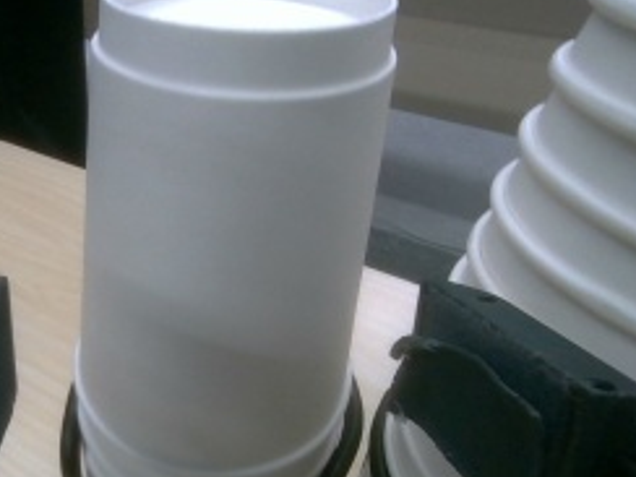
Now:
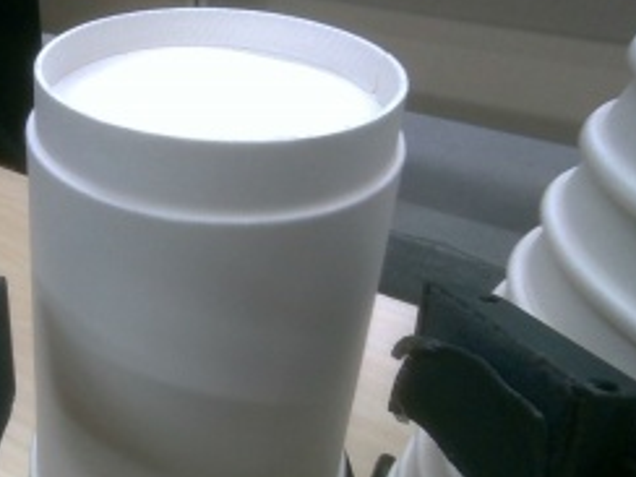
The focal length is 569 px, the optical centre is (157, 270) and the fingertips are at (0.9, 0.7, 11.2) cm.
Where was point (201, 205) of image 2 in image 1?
[231, 83]
